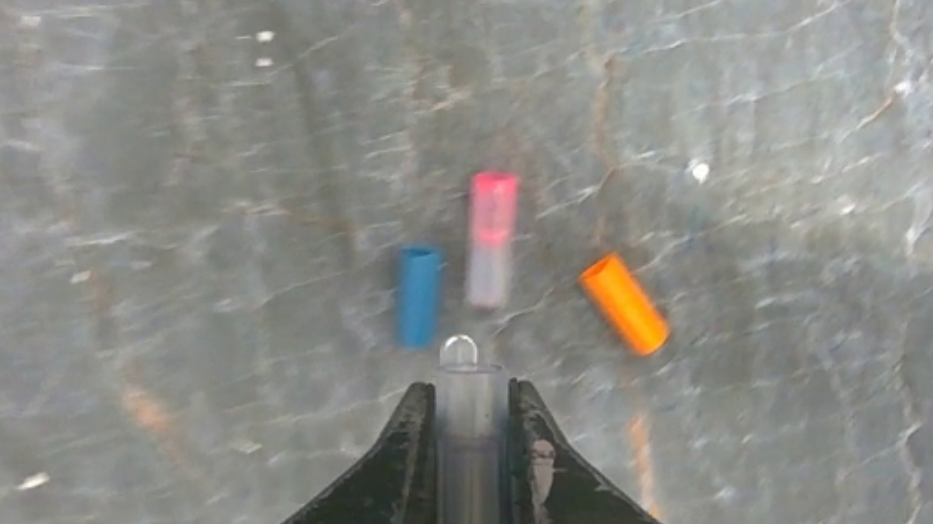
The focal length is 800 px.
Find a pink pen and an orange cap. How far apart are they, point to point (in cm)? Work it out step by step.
Pink pen: at (492, 206), depth ≈ 23.2 cm
Orange cap: at (611, 284), depth ≈ 23.6 cm
Gap in the image plane ≈ 4.2 cm
Depth gap = 23.6 - 23.2 = 0.4 cm
Straight-line distance = sqrt(gap in the image plane^2 + depth gap^2) = sqrt(4.2^2 + 0.4^2) = 4.2 cm
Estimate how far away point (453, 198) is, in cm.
23.9
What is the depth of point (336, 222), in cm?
24.5
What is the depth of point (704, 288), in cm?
24.1
